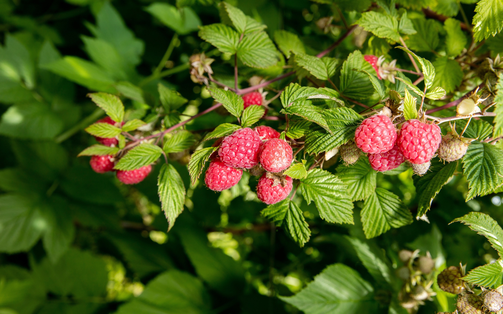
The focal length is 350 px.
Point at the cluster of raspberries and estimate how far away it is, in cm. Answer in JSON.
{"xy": [398, 143], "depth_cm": 16.3}
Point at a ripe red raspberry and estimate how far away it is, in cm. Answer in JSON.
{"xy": [418, 141], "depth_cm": 15.2}
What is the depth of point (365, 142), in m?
0.15
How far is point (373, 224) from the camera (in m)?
0.21
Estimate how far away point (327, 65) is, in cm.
21.2
